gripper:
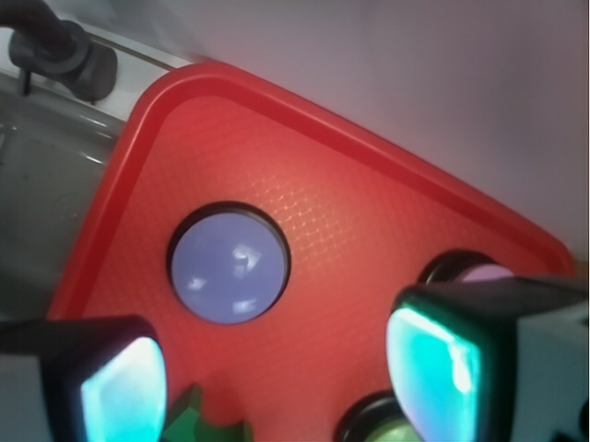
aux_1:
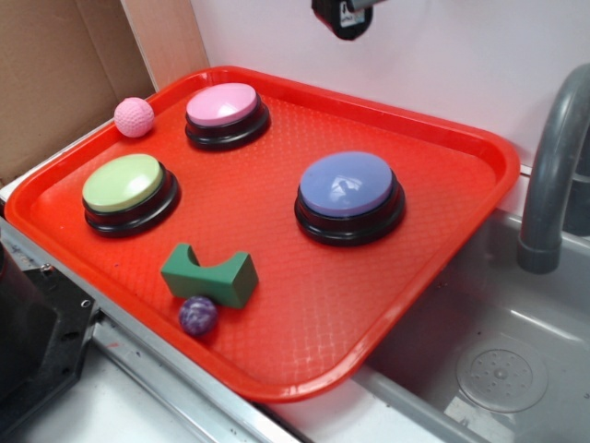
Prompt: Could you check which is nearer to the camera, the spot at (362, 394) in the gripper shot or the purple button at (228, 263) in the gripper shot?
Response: The purple button at (228, 263) in the gripper shot

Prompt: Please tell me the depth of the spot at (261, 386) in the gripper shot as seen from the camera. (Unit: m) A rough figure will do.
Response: 0.22 m

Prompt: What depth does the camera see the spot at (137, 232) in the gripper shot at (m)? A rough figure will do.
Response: 0.20 m

